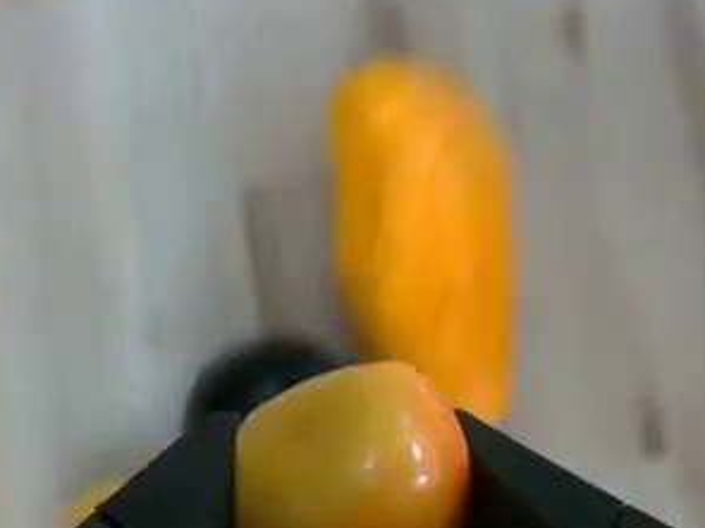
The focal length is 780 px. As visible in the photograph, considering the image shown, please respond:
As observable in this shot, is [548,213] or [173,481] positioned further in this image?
[548,213]

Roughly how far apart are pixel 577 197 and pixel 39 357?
191mm

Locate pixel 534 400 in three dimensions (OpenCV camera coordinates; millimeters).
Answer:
(60, 46, 265)

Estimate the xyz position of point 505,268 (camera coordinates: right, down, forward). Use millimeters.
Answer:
(43, 2, 229)

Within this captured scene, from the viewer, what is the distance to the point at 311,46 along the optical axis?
0.918 ft

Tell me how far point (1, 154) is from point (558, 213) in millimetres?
192

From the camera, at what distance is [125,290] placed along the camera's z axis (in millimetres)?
254

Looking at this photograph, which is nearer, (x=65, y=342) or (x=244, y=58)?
(x=65, y=342)

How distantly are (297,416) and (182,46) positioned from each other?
0.697 feet

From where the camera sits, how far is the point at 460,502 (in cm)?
8.8

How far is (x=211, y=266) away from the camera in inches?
10.21

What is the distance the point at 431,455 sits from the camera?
8.7 cm

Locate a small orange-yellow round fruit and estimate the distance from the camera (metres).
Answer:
[350, 488], 0.083 metres

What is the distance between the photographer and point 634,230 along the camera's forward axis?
11.12 inches

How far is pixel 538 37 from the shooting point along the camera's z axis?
292mm

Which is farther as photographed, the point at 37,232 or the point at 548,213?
the point at 548,213

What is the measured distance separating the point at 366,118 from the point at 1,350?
13.8 centimetres

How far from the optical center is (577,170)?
284 millimetres
